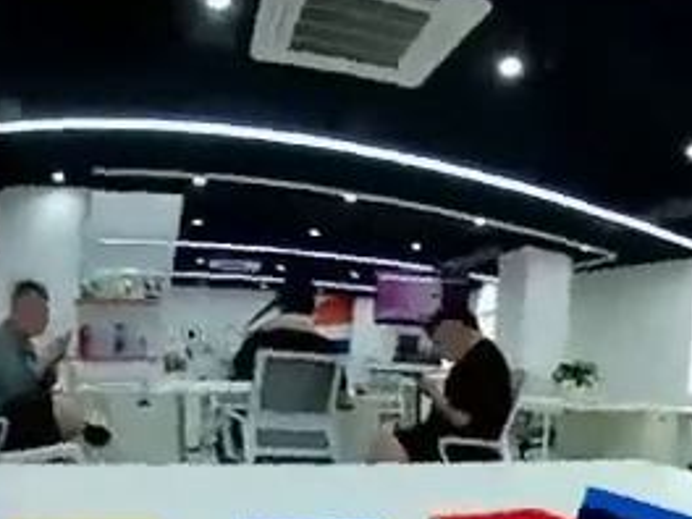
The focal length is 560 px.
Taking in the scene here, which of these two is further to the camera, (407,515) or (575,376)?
(575,376)

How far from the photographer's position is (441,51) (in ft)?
8.44

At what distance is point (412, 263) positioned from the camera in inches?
235.27

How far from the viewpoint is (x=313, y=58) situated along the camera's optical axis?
277.0 centimetres

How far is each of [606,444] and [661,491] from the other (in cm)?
335.2

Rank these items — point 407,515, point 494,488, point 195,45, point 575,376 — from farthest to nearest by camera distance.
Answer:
point 575,376 → point 195,45 → point 494,488 → point 407,515

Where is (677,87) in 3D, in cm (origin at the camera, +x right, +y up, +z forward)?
(184.1, 117.9, 283.1)

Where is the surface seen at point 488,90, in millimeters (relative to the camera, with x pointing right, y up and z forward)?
(821, 1115, 3379)

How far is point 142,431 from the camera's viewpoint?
2.91m

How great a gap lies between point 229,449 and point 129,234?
196.4cm

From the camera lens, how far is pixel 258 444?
253.8cm

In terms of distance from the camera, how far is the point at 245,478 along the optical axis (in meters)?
0.85

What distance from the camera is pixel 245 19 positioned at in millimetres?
2828

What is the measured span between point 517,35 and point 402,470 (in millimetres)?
2566

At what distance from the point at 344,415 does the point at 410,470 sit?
6.500ft

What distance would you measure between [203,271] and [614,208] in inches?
158.09

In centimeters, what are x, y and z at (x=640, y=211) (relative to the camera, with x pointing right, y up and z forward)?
(267.8, 57.8, 468.6)

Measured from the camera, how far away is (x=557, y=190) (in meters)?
4.54

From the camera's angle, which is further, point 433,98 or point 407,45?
point 433,98

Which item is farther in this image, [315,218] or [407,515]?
[315,218]

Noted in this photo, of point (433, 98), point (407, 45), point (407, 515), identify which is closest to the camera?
point (407, 515)

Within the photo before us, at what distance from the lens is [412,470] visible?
3.148ft

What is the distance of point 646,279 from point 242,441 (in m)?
4.57
